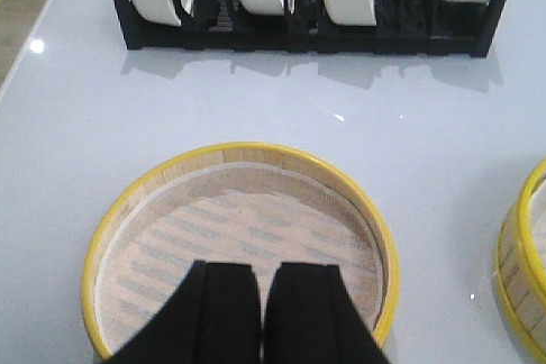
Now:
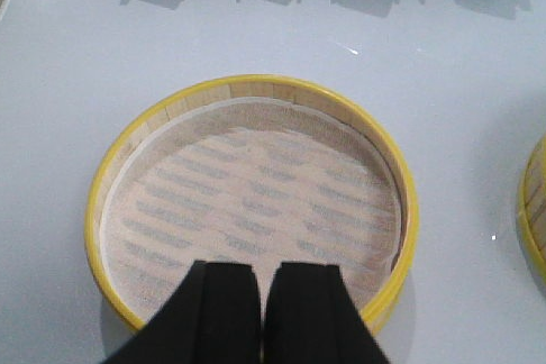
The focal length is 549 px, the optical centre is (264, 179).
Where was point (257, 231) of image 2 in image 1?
hidden
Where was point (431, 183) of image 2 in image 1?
[412, 245]
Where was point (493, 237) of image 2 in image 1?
[471, 298]
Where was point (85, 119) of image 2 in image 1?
[85, 181]
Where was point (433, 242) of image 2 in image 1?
[414, 302]
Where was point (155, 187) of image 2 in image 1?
[150, 246]
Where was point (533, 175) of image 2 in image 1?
[505, 239]
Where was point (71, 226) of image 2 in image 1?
[67, 284]
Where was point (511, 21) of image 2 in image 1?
[484, 95]
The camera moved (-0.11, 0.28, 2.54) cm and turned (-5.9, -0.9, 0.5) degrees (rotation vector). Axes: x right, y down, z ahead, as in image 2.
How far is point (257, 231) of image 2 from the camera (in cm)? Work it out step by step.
In image 1: hidden, so can't triangulate
Estimated depth ≈ 39.6 cm
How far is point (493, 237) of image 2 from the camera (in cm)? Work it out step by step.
In image 1: (471, 298)
Lens distortion: small
Corrected for the turn = (471, 298) rotated by (5.9, 0.9, -0.5) degrees = (478, 239)
Disparity in x = 478 - 493 = -15 px
Pixels from centre = 478 - 264 = 214 px
Depth = (focal length × move right - pixels from centre × move ahead) / disparity = (549 × (-0.11) - 214 × 2.54) / (-15) = (-60.39 - 543.56) / (-15) = -603.95 / (-15) = 40.3 cm
